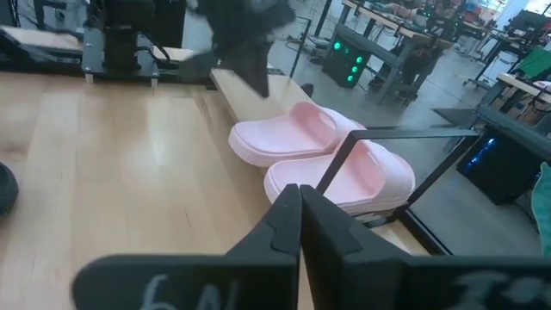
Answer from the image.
The camera is separated from the point at (532, 158) by 2.2 m.
The estimated depth of the point at (395, 51) from the camera is 3.3 m.
The point at (526, 191) lies at roughly 2.4 m from the camera.
Judging by eye, the point at (77, 52) is 0.5 m from the camera.
The camera's distance to the point at (316, 24) comes out to 4.3 m.
Of the point at (337, 294) and the point at (340, 100), the one in front from the camera's view is the point at (337, 294).
Between the point at (77, 52) and the point at (340, 100), the distance is 2.9 m.
